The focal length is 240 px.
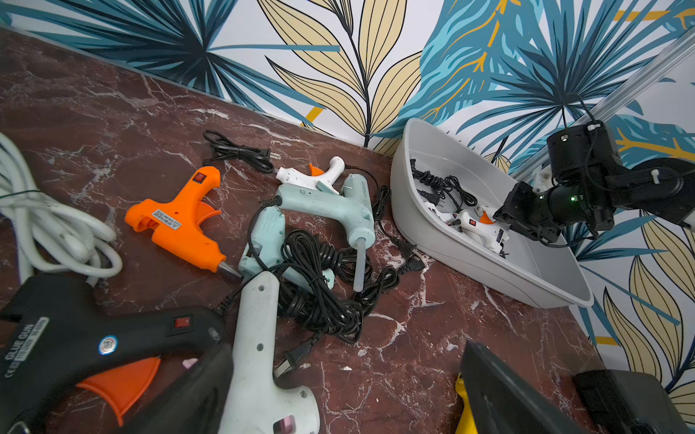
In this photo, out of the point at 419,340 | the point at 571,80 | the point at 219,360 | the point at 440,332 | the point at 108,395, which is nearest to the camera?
the point at 219,360

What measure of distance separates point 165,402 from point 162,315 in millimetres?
176

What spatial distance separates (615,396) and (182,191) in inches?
28.17

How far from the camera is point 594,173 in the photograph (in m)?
0.333

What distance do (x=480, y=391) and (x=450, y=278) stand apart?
1.326ft

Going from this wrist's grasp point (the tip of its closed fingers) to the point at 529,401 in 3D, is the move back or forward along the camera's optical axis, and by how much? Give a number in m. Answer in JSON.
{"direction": "back", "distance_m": 0.031}

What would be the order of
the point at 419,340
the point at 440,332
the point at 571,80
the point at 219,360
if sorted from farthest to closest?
the point at 571,80
the point at 440,332
the point at 419,340
the point at 219,360

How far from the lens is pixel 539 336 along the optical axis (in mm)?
488

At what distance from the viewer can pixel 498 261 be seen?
392 millimetres

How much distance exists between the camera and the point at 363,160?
53.5cm

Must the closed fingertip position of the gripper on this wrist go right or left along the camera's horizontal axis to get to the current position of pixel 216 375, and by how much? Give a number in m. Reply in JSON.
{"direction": "left", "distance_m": 0.045}

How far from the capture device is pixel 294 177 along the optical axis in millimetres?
376

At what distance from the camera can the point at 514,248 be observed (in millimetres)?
631

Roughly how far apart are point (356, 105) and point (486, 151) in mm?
424

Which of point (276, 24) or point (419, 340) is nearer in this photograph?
point (419, 340)

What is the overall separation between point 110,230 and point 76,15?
350 mm

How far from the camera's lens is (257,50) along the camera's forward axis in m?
0.414

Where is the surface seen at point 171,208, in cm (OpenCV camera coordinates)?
(-19.1, -0.7, 26.4)

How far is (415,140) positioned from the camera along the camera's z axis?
0.586 meters

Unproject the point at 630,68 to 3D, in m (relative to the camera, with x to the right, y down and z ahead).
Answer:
(0.664, -0.324, 0.569)

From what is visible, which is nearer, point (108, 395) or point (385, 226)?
point (108, 395)

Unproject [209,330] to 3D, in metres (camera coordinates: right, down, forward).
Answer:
(-0.121, 0.094, 0.213)

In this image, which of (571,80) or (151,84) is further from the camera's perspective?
(571,80)

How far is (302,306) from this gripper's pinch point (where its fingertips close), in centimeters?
18.8

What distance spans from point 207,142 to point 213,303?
23.0 cm

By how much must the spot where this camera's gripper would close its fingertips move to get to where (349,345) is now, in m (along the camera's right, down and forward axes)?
(0.003, 0.099, 0.202)

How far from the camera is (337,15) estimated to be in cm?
39.7
